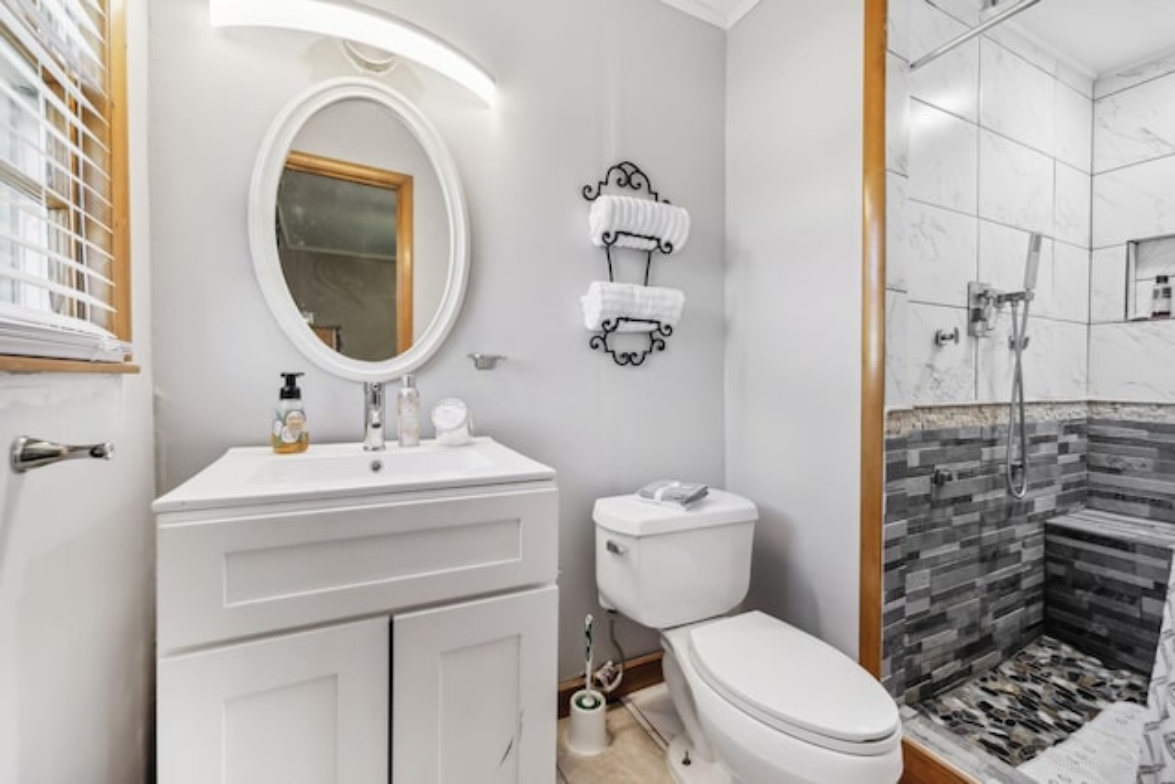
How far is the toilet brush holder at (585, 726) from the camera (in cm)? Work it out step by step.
Opposite edges: (585, 687), (585, 757)
True size ≈ 19.7 cm
Size in the image = 757 − 687 = 70 px
Focal length ≈ 510 px
Depth = focal length × true size / size in the image = 510 × 19.7 / 70 = 143.5 cm
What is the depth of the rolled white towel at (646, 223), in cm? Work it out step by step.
Opposite edges: (588, 218), (690, 227)
True size ≈ 32.8 cm
Size in the image = √((690 − 588)² + (227 − 218)²) = 102 px
Depth = focal length × true size / size in the image = 510 × 32.8 / 102 = 164.0 cm
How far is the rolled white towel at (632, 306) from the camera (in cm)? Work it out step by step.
Opposite edges: (580, 305), (684, 305)
True size ≈ 32.6 cm
Size in the image = 684 − 580 = 104 px
Depth = focal length × true size / size in the image = 510 × 32.6 / 104 = 159.9 cm
